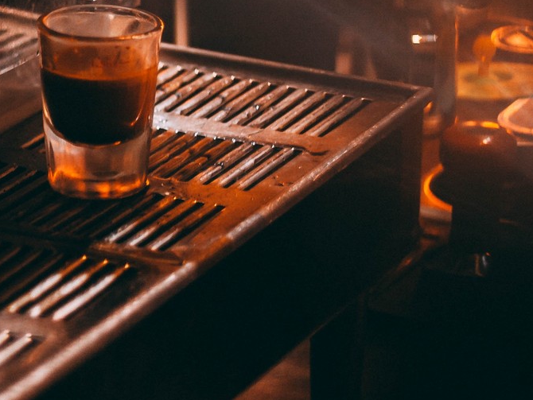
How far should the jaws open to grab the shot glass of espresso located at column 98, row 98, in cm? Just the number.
4.1
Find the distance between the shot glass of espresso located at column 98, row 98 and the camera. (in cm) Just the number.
99.9
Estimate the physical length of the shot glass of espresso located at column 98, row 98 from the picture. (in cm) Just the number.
7.3
